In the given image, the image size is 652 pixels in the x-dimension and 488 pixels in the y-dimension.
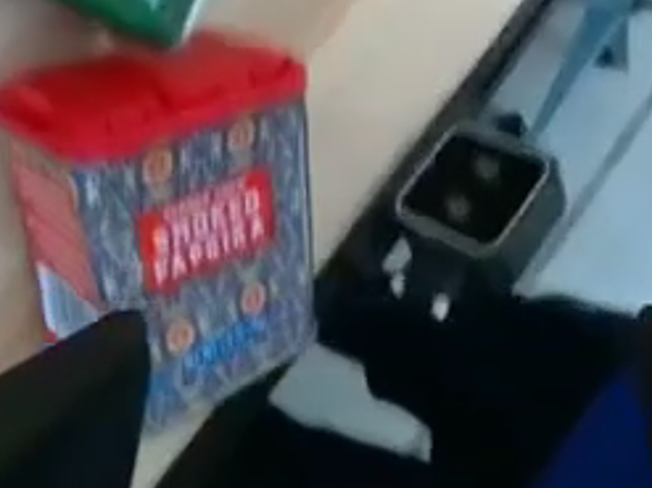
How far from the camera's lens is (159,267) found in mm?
193

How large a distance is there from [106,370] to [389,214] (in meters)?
0.22

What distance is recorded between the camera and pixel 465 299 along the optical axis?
0.954ft

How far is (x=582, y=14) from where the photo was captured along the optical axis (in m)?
1.78

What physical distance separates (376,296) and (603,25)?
1639 millimetres

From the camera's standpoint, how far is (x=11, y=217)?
21.1cm

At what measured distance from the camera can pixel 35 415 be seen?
0.08 meters

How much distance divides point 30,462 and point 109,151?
0.348 ft

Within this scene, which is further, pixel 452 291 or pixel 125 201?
pixel 452 291

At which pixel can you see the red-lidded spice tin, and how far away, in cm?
[167,217], 18.9 cm

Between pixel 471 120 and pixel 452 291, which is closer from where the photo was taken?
pixel 452 291

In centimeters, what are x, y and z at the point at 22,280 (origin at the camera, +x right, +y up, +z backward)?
(-7.8, -0.9, -22.0)

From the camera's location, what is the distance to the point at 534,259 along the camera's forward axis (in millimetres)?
295

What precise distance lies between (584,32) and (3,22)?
1.77m

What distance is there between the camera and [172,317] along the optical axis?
0.658ft

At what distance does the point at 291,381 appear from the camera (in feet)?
0.99

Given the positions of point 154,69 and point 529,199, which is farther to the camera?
point 529,199

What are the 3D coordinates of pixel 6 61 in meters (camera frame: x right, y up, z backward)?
(-0.074, 0.042, -0.195)
